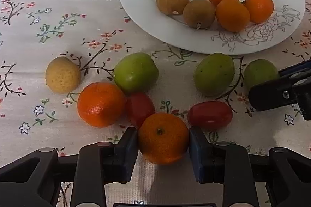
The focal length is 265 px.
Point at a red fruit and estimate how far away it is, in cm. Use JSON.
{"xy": [210, 115], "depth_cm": 17.2}
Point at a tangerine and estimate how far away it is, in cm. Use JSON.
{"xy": [163, 138], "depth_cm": 13.8}
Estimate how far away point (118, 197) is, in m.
0.153
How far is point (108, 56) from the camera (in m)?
0.219
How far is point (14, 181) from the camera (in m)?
0.073
